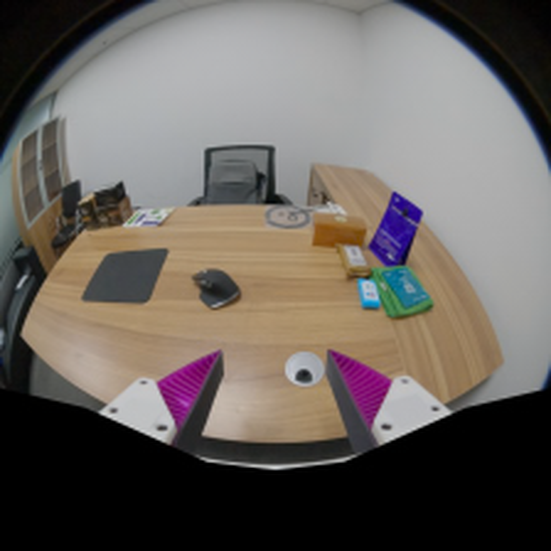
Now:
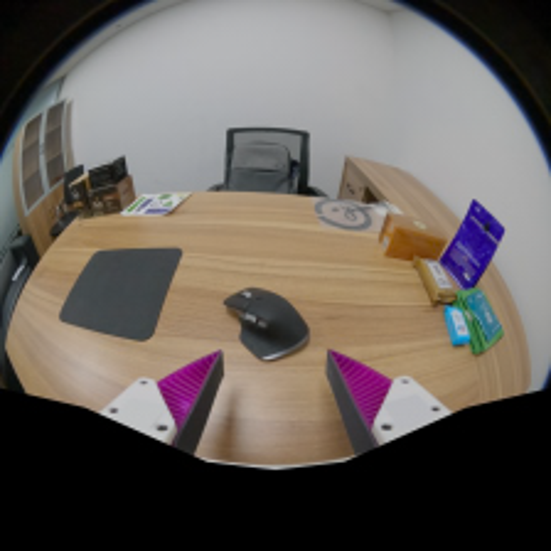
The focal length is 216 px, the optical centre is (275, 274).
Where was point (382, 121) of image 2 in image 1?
[349, 127]
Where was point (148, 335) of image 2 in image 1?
[146, 300]
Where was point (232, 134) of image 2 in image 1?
[209, 153]
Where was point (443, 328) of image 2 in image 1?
[355, 294]
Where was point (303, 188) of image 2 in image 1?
[271, 195]
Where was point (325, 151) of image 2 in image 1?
[297, 159]
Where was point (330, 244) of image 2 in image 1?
[269, 240]
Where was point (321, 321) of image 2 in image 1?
[249, 286]
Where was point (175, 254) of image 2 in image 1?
[164, 252]
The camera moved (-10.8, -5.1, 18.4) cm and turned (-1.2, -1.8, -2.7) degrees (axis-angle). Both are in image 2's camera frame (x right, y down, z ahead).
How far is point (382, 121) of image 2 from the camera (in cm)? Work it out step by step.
Same point in image 1: (349, 127)
Lens distortion: too large to triangulate
Estimated depth ≈ 120.1 cm
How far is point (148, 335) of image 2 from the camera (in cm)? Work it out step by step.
Same point in image 1: (146, 300)
Lens distortion: too large to triangulate
Estimated depth ≈ 25.9 cm
